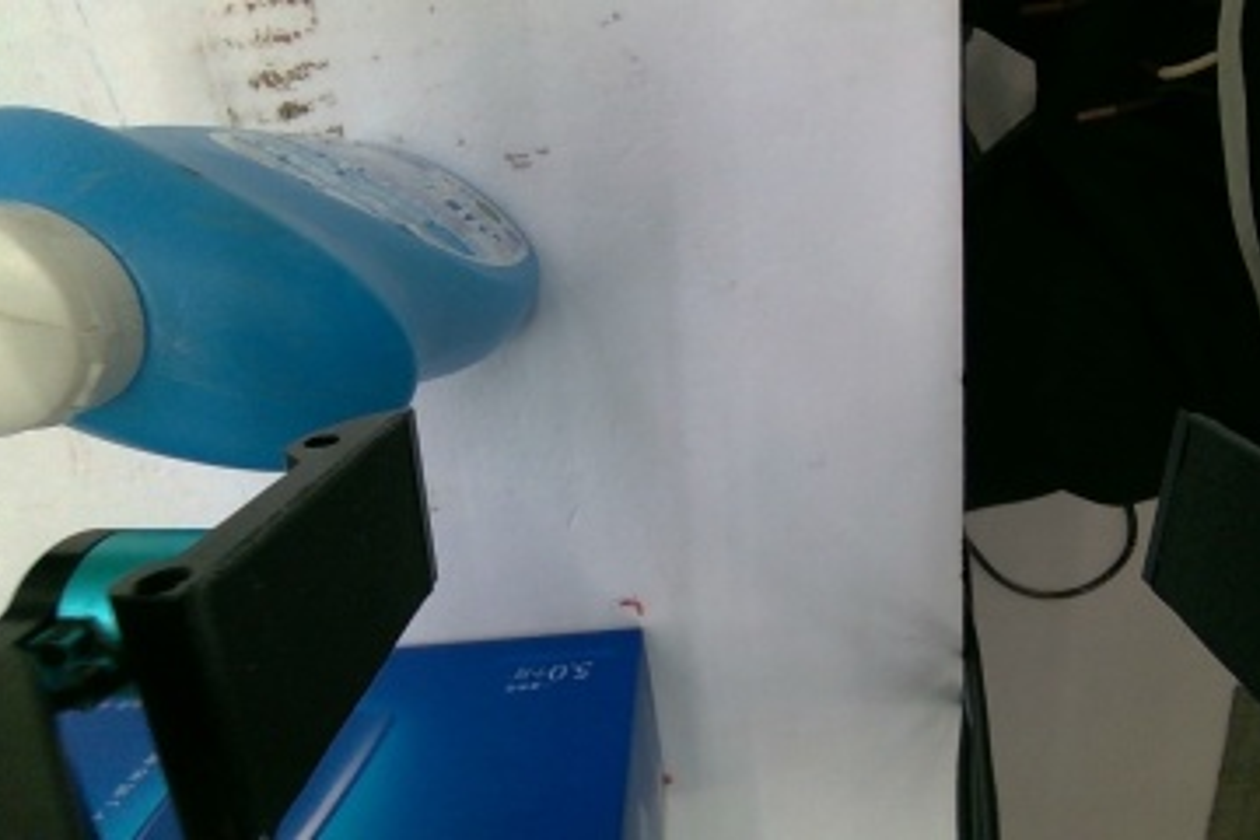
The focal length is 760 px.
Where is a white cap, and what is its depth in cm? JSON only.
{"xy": [57, 299], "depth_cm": 10.1}
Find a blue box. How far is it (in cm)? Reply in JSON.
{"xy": [495, 743], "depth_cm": 27.1}
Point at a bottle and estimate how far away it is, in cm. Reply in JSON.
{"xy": [239, 278], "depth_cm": 12.5}
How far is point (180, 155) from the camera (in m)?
0.131
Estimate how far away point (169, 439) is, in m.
0.128
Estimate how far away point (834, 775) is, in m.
0.363
